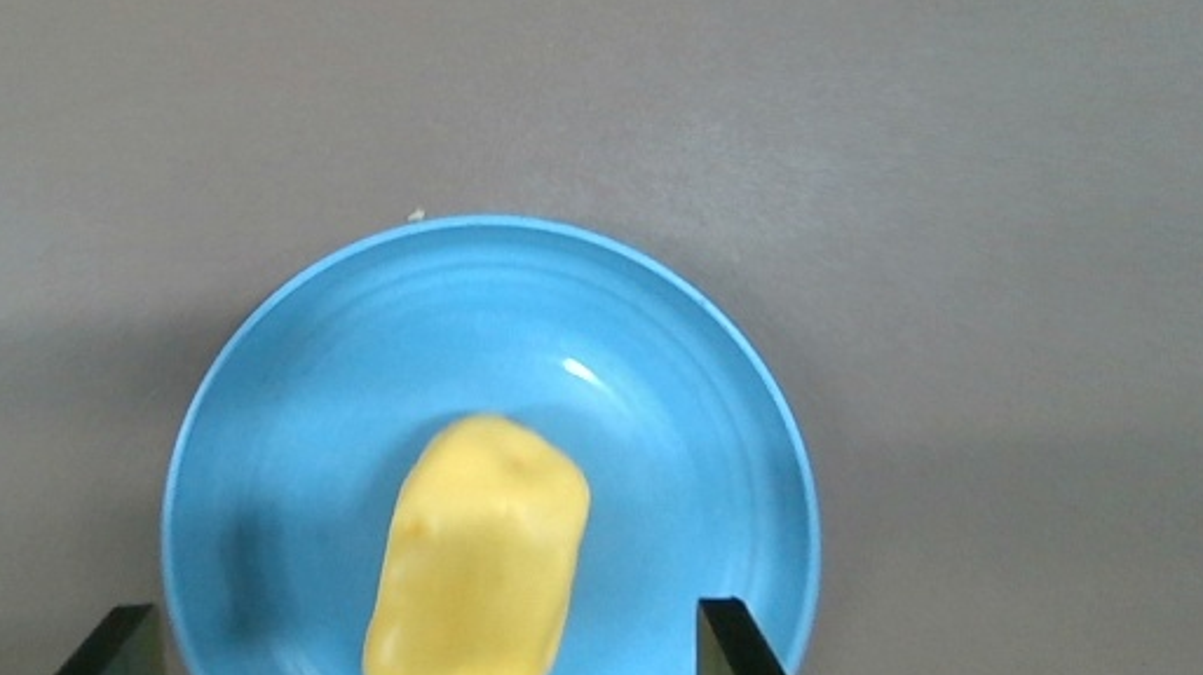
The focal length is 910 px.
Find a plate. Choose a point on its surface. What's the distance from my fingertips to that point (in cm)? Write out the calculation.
Where the fingertips would meet: at (430, 624), depth ≈ 16.4 cm
Plate: at (545, 324), depth ≈ 28.7 cm
Ahead = object depth - fingertip depth = 28.7 - 16.4 = 12.3 cm
Right of the fingertips ≈ 2.8 cm
Down from the fingertips ≈ -5.0 cm
Total distance = sqrt(ahead^2 + right^2 + down^2) = sqrt(12.3^2 + 2.8^2 + (-5.0)^2) = 13.6 cm
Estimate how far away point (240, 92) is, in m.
0.298
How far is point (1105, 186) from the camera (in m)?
0.286
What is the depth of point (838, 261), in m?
0.290
